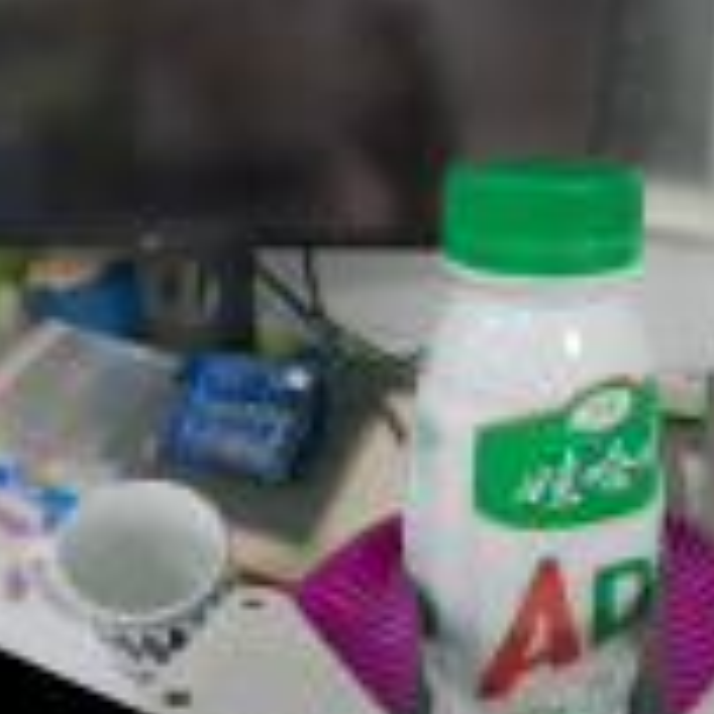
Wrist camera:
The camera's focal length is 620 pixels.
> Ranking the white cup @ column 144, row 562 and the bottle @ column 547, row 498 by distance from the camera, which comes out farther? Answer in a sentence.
Between the white cup @ column 144, row 562 and the bottle @ column 547, row 498, the more distant from the lens is the white cup.
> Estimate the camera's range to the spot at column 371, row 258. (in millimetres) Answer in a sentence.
From where the picture was taken, the spot at column 371, row 258 is about 478 millimetres away.
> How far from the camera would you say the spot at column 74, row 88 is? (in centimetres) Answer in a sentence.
Relative to the camera, the spot at column 74, row 88 sits at a depth of 33.4 centimetres.
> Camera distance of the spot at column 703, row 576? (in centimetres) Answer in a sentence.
Looking through the camera, the spot at column 703, row 576 is about 9.9 centimetres away.
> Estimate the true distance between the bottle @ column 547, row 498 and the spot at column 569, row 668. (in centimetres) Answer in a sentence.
The spot at column 569, row 668 lies at a distance from the bottle @ column 547, row 498 of about 4.1 centimetres.
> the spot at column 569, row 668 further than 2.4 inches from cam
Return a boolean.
True
